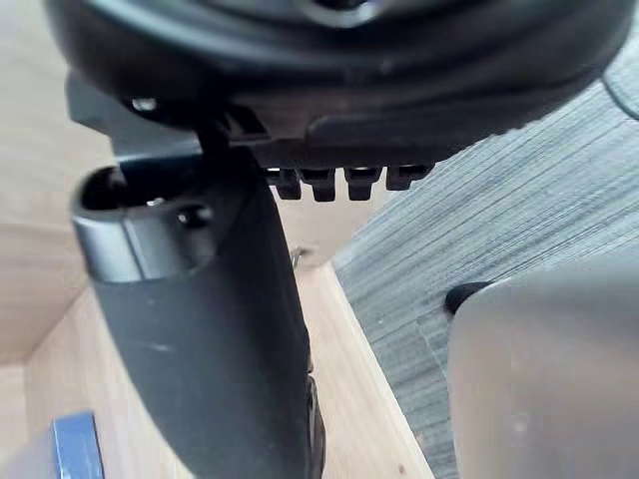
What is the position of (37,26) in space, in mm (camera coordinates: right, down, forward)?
(-172, -130, 172)

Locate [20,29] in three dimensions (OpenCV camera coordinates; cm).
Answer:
(-18.0, -12.6, 16.8)

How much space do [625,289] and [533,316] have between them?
0.037m

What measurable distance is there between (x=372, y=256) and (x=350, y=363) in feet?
0.743

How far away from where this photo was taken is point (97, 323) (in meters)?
0.340

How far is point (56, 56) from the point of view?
188 mm

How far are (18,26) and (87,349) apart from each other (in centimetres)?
32.5

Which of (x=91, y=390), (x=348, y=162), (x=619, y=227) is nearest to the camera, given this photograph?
(x=348, y=162)

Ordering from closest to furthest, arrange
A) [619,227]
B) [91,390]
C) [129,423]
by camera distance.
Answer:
[129,423], [91,390], [619,227]

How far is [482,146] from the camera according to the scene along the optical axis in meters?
0.563

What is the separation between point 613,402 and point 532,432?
2.9 centimetres

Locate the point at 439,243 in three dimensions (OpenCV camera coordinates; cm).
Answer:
(22.6, 0.2, 58.8)

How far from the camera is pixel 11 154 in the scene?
8.36 inches

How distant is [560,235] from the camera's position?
1.591ft

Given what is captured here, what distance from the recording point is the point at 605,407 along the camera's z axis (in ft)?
0.326

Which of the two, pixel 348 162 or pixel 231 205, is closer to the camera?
pixel 231 205

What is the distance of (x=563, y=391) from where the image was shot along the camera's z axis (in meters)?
0.108

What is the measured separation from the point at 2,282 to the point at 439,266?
0.620m

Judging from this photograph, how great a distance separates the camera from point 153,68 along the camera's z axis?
44mm

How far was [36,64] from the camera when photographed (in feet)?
0.606

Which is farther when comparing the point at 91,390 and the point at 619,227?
the point at 619,227

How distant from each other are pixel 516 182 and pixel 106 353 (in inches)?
25.63

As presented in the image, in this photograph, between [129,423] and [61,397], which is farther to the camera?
[61,397]
